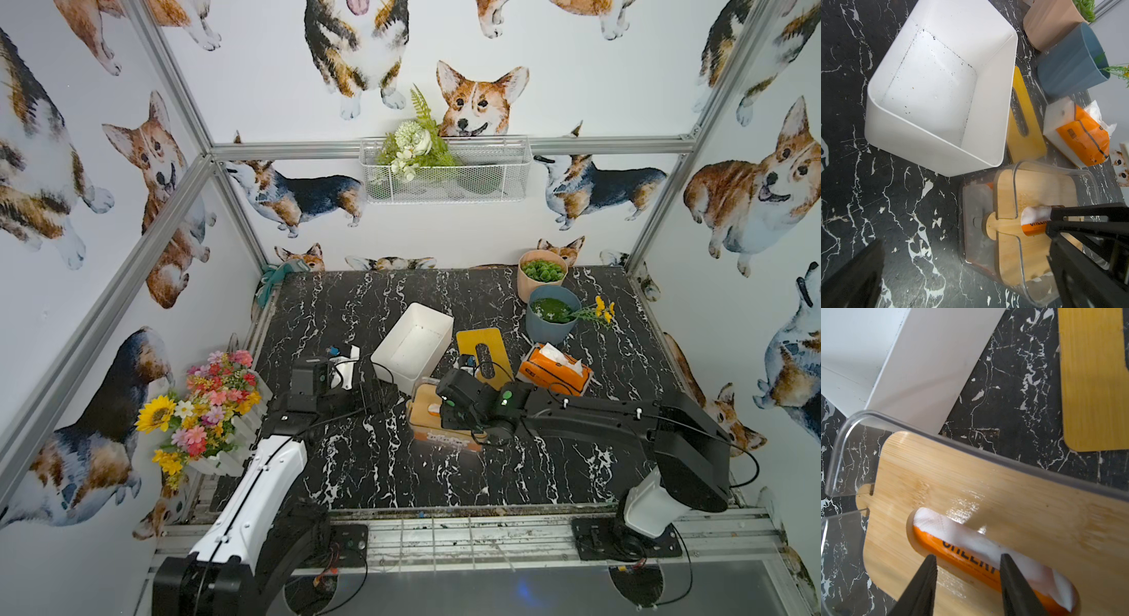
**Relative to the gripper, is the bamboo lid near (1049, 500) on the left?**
nope

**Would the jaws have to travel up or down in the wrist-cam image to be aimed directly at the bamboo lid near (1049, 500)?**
up

